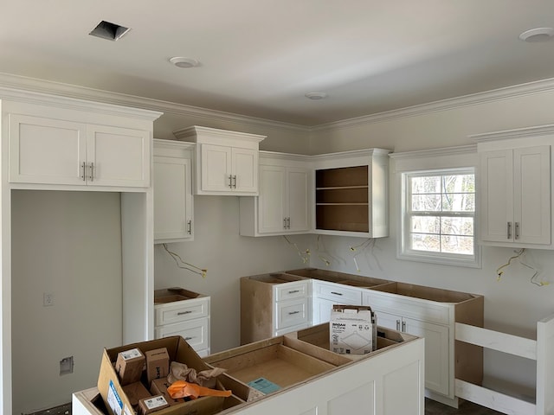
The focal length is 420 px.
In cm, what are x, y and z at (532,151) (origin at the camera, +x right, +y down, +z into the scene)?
(191, -42, 315)

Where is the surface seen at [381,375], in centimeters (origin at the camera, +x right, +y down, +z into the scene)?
(54, 87, 218)

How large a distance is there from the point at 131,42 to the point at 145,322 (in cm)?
211

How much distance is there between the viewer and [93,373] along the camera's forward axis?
3734mm

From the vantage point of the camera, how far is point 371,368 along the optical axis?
2.12 m

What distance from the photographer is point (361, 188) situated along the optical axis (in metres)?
4.48

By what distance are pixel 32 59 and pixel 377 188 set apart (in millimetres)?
3193

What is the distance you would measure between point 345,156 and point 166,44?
2.42 meters

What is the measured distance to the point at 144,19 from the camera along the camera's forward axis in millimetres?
2268

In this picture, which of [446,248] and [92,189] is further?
[446,248]

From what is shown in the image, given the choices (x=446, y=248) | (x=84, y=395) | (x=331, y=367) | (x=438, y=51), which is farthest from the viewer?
(x=446, y=248)

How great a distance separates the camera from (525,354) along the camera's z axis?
301 centimetres

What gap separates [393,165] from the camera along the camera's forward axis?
441 cm

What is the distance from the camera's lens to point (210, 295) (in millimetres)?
4445

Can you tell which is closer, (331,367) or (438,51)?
(331,367)

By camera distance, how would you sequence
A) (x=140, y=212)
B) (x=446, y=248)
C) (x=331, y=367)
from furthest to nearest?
(x=446, y=248) > (x=140, y=212) > (x=331, y=367)

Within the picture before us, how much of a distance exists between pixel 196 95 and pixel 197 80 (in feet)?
1.47

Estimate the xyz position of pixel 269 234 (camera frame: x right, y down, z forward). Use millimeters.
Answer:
(-80, 295, 4555)

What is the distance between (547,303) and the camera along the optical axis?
134 inches

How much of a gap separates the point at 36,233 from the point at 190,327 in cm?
149

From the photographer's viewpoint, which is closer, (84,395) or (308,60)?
(84,395)

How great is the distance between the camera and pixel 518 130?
3176 millimetres

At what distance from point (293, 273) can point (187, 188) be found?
186 centimetres
